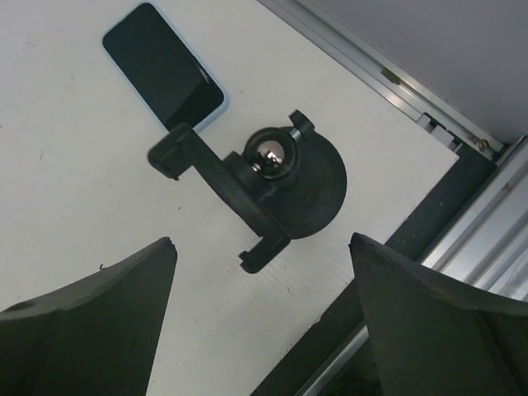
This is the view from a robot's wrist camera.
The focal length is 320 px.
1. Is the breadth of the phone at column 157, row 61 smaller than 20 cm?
Yep.
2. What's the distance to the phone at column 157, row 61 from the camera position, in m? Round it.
~0.33 m.
